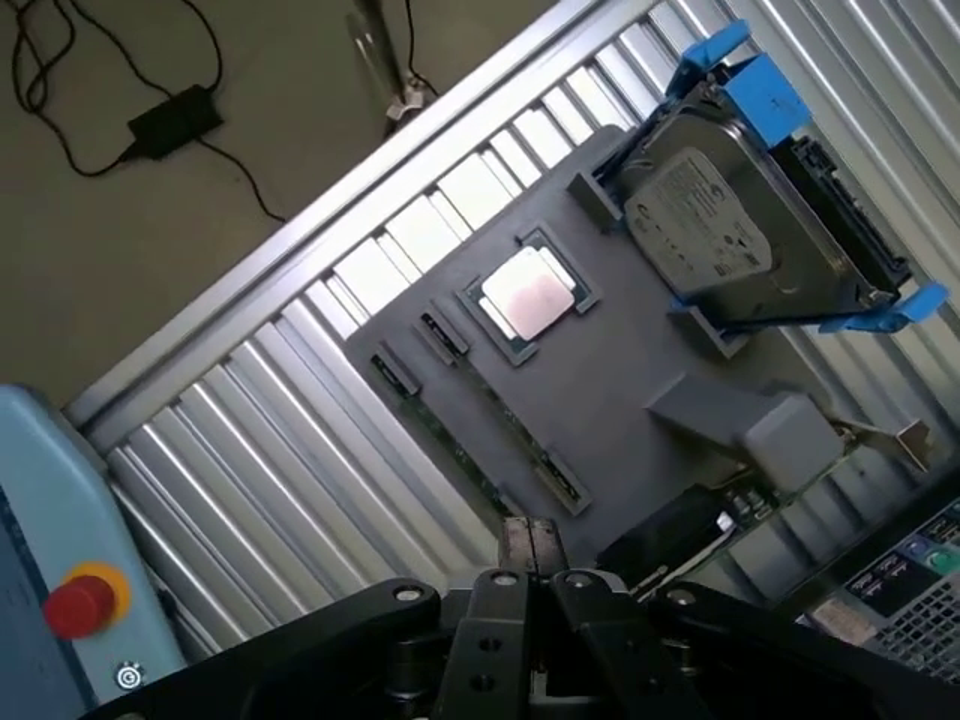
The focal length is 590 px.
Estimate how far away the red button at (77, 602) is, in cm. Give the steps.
True size ≈ 2.9 cm
Edge pixels: (68, 582), (93, 633)
Apparent size = √((93 - 68)² + (633 - 582)²) = 57 px
Distance = focal length · true size / apparent size = 590 · 2.9 / 57 = 30.0 cm
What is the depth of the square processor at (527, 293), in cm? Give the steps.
True size ≈ 4.9 cm
Edge pixels: (494, 321), (561, 266)
Apparent size = √((561 - 494)² + (321 - 266)²) = 87 px
Distance = focal length · true size / apparent size = 590 · 4.9 / 87 = 33.2 cm
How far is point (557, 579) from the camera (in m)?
0.12
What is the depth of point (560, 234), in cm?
34.1
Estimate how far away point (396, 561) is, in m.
0.36
